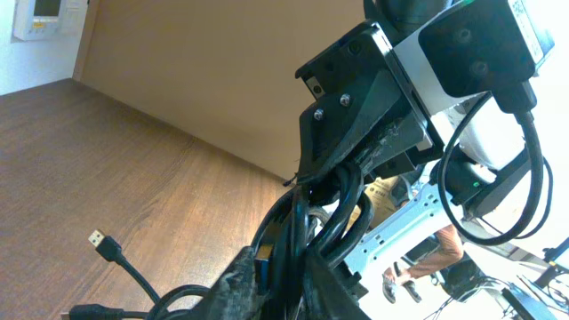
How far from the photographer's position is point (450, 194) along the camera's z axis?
450 mm

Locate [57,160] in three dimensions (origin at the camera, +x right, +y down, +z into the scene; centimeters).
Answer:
(-46.3, 0.0, 58.1)

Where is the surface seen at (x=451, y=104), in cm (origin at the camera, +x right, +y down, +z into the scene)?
(9.6, -3.2, 16.6)

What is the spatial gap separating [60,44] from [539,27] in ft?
3.243

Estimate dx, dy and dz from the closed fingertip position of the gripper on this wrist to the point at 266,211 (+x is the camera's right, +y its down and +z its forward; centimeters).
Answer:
(-5.2, 10.8, 71.3)

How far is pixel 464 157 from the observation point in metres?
0.453

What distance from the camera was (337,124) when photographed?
173 mm

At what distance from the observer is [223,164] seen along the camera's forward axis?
0.908 meters

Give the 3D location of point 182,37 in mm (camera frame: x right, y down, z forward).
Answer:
(-304, -365, 852)

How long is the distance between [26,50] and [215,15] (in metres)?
0.464

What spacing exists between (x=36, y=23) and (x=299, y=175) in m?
0.822

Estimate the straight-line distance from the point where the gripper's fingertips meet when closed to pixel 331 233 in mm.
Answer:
24

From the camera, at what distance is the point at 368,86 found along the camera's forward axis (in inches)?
6.28

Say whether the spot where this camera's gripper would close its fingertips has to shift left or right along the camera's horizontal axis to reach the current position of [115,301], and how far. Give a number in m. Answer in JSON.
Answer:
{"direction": "left", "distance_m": 0.245}

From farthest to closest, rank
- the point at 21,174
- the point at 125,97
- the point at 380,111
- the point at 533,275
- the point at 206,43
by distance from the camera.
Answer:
the point at 533,275 > the point at 125,97 > the point at 206,43 > the point at 21,174 > the point at 380,111

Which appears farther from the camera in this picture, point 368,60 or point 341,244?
point 368,60

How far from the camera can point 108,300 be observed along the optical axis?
1.349 ft

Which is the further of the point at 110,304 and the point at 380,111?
the point at 110,304

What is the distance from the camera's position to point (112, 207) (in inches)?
21.75

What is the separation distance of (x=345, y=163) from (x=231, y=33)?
82.2cm

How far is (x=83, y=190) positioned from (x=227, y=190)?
0.335 meters

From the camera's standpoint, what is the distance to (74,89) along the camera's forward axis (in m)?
0.834

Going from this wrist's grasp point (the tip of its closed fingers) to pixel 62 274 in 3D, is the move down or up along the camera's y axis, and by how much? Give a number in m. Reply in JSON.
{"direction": "down", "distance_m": 0.129}

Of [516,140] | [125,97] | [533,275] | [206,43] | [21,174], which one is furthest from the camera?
[533,275]

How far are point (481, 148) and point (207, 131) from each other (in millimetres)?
788

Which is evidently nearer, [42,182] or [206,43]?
[42,182]

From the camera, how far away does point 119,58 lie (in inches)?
34.25
